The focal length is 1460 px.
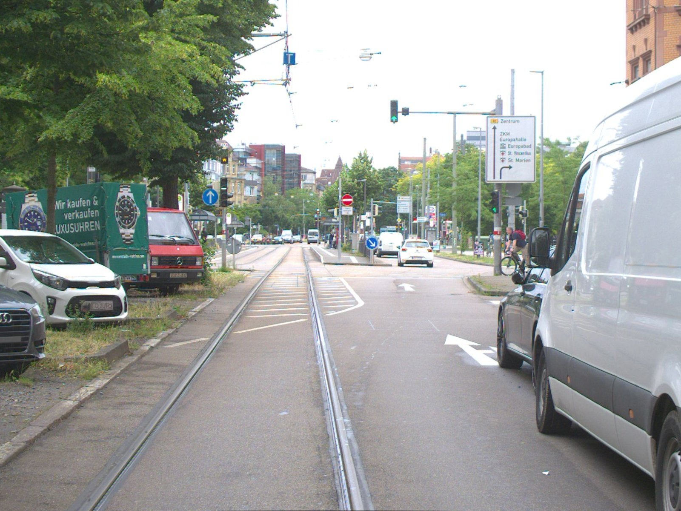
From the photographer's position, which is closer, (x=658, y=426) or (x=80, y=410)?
(x=658, y=426)

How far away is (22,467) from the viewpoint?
935 centimetres

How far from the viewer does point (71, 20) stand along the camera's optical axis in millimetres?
16695

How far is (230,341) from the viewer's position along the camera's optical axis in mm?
20444

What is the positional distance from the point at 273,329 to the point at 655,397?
15.6 metres

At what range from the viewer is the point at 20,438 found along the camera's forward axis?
34.3 ft

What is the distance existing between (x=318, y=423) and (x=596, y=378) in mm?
3103

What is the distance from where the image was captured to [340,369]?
16389 mm

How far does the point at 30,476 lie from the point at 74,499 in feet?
2.35

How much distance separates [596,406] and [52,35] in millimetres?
9653

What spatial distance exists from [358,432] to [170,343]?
27.9 feet

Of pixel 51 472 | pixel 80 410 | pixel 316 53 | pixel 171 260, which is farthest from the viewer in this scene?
pixel 316 53

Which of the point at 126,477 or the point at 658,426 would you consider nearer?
the point at 658,426

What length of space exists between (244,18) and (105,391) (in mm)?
18229

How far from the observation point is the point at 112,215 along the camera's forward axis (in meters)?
28.2

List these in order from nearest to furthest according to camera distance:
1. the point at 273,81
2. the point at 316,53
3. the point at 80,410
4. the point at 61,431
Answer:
the point at 61,431 → the point at 80,410 → the point at 316,53 → the point at 273,81

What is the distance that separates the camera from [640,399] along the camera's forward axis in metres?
7.84

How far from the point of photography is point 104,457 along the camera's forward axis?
9868 millimetres

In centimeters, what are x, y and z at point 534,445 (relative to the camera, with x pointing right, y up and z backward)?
(143, -139, -1077)

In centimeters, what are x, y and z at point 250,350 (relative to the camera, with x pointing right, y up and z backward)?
(-115, -121, -1861)

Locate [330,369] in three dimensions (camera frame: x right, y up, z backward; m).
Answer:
(-0.11, -1.27, -16.29)

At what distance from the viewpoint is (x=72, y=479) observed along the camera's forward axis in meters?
8.88

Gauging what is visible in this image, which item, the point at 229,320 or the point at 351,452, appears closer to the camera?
the point at 351,452
